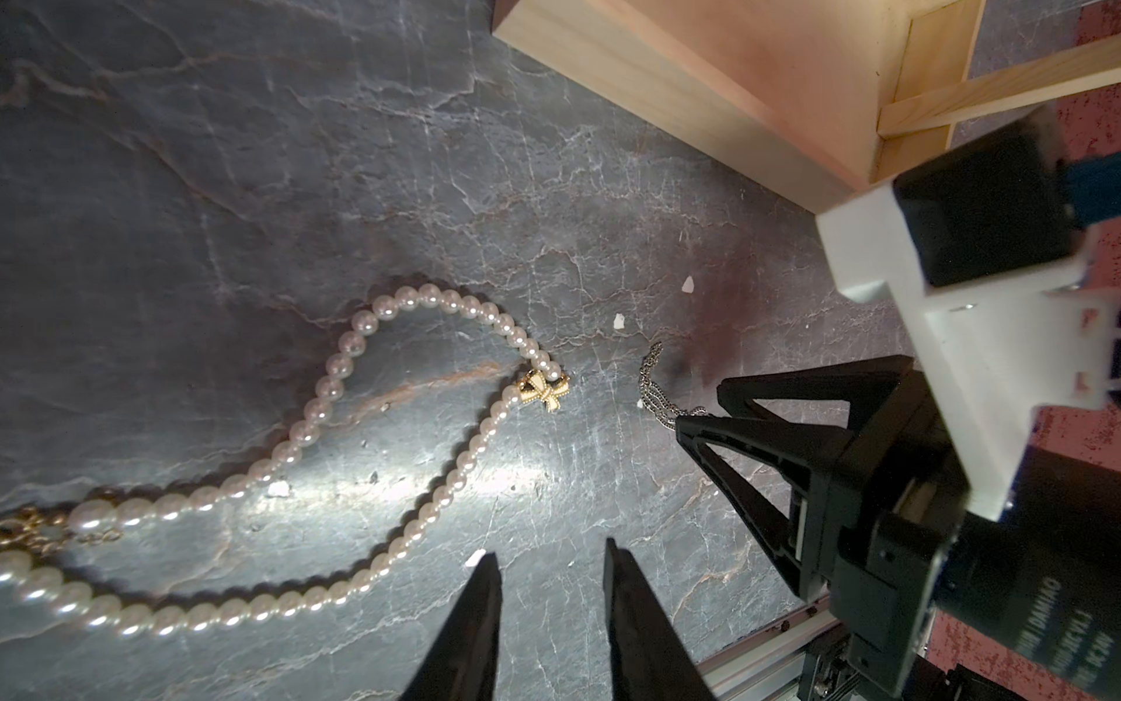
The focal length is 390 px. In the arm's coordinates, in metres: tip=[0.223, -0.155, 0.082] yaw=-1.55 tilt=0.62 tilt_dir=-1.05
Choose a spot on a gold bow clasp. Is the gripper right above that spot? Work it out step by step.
Gold bow clasp: pixel (535, 388)
Spot straight below the gripper: (464, 460)
Offset right in the image ≈ 0.031 m
Offset up in the image ≈ 0.021 m
Image right, in the arm's axes = (cos(yaw), sin(yaw)) = (cos(-1.55), sin(-1.55)) = (0.021, -1.000)
Image up, in the arm's axes = (-sin(yaw), cos(yaw)) = (1.000, 0.021)
Move = offset right * image right + offset up * image up = 0.031 * (0.021, -1.000) + 0.021 * (1.000, 0.021) = (0.022, -0.031) m
Target = tip + move = (0.223, -0.155) + (0.022, -0.031) = (0.245, -0.186) m
Distance to move = sqrt(0.022^2 + (-0.031)^2) = 0.038 m
Lined up (within 0.02 m)? 0.038 >= 0.02, so no
